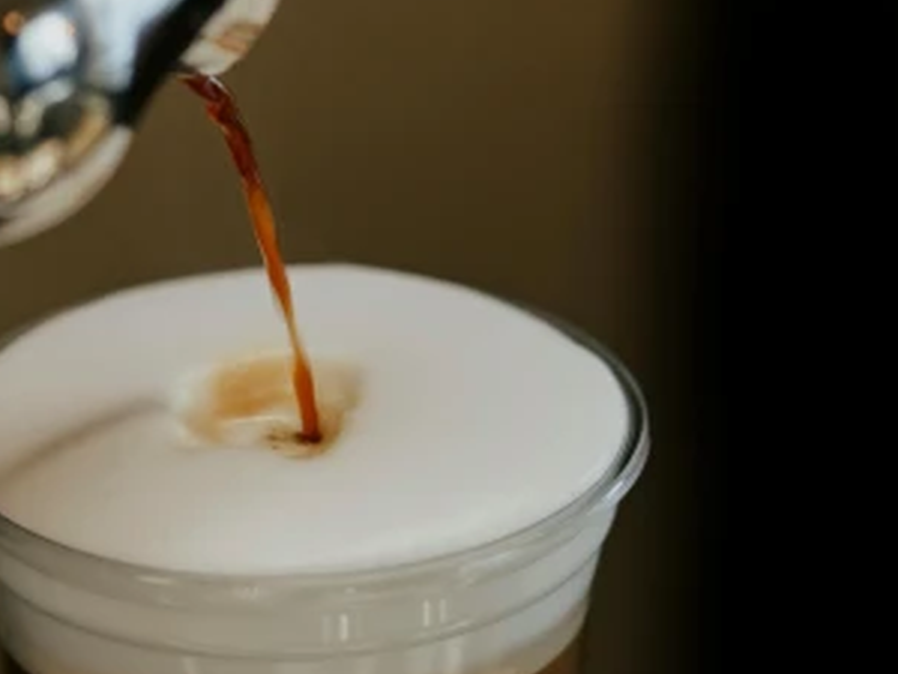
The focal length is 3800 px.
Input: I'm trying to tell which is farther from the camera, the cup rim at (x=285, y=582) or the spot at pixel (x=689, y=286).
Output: spot at pixel (x=689, y=286)
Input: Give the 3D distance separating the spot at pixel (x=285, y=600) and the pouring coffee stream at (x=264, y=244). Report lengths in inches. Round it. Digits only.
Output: 2
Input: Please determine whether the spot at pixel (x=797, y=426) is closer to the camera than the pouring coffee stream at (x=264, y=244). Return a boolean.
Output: False
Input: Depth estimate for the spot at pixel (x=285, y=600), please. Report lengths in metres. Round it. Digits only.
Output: 0.49
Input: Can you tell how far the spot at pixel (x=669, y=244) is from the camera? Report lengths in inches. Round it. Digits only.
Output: 27
